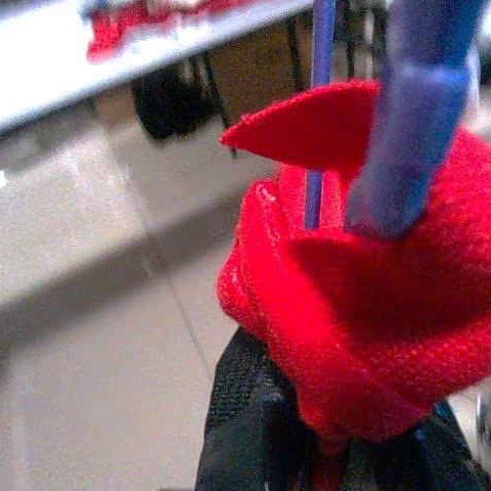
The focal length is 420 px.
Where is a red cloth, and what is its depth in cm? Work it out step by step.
Location: (377, 327)
Edge pixels: (274, 104), (475, 381)
Apparent span = sqrt((475 - 274)^2 + (381 - 104)^2) = 342 px
Actual span: about 4.8 cm
Distance from the camera = focal length * actual span / apparent span = 420 * 4.8 / 342 = 5.9 cm
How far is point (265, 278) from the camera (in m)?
0.060
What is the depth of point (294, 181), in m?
0.076
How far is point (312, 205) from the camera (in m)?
0.073
